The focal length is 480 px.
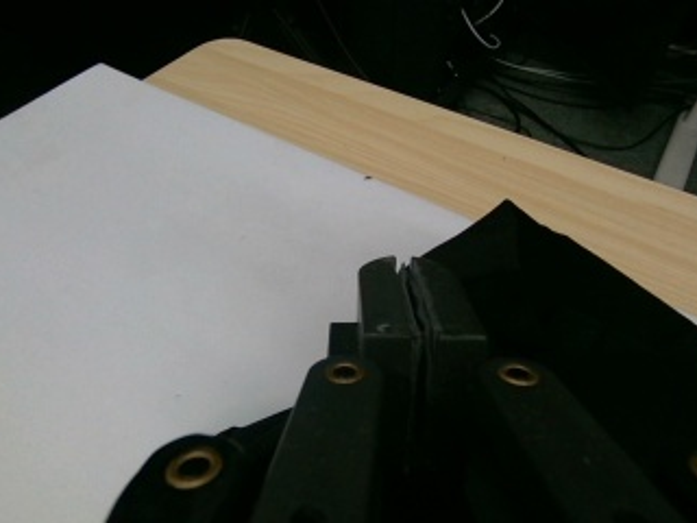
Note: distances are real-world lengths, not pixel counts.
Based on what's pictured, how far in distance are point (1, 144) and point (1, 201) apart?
4.6cm

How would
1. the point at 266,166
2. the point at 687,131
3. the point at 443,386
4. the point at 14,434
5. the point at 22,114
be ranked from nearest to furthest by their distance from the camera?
the point at 443,386
the point at 14,434
the point at 266,166
the point at 22,114
the point at 687,131

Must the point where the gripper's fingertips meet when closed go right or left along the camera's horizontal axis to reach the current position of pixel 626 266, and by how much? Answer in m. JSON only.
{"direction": "right", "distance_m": 0.118}

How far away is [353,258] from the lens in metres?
0.199

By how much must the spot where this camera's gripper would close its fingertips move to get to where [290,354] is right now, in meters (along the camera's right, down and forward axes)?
(-0.031, 0.027, 0.061)

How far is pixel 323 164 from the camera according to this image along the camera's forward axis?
0.772ft

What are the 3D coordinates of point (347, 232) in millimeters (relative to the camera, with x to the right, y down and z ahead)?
(0, -13, 208)

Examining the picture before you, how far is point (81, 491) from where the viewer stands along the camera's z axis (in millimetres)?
147

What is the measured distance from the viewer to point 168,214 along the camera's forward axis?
0.219 m

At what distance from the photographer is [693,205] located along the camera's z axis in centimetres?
23.8

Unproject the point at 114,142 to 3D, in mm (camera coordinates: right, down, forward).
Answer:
(-124, -63, 251)

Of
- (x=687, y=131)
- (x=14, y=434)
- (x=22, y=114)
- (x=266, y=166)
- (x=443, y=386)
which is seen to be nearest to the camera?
(x=443, y=386)

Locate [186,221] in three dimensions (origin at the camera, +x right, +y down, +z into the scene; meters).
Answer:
(-0.074, -0.018, 0.216)

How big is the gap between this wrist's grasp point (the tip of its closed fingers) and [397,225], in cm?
10.0

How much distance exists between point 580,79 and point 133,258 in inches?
59.19

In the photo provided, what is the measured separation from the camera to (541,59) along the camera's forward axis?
4.748 feet

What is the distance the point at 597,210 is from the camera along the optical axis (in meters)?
0.239

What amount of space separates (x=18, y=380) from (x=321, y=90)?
0.770 ft

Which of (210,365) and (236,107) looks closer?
(210,365)

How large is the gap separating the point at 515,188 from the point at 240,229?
0.475 ft

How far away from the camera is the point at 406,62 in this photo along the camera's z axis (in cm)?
116.8

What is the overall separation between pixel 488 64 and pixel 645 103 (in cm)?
46.2

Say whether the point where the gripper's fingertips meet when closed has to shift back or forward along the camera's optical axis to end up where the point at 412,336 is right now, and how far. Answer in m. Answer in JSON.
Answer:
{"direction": "back", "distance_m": 0.034}

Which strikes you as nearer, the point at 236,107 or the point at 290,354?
the point at 290,354

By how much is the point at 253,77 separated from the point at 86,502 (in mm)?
271

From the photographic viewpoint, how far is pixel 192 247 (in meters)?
0.206

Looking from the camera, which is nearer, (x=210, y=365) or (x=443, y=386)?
(x=443, y=386)
